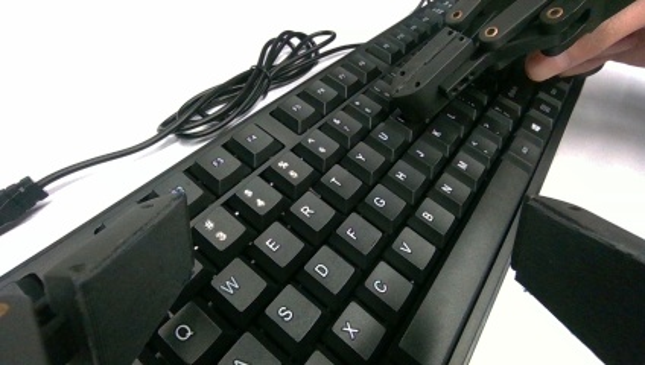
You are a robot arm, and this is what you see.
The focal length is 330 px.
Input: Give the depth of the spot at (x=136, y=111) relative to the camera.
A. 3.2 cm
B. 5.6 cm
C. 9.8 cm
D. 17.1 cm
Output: D. 17.1 cm
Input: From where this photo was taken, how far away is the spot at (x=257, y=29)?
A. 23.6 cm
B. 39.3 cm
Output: A. 23.6 cm
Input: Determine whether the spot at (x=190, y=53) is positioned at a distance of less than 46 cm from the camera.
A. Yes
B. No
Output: A. Yes
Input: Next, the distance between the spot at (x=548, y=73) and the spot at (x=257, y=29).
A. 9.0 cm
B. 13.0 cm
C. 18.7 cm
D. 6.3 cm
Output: C. 18.7 cm
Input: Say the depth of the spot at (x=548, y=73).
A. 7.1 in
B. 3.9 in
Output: A. 7.1 in
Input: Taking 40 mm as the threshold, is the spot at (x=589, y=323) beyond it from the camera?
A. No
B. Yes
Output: B. Yes
